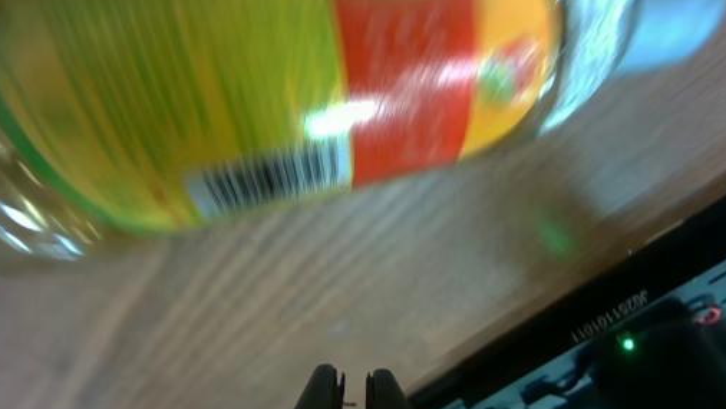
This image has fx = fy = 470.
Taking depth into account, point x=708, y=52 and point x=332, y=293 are 166 mm apart.
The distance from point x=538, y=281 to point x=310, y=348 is 124 mm.
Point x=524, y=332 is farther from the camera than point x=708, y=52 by 106 mm.
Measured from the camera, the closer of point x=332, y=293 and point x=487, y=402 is point x=332, y=293.
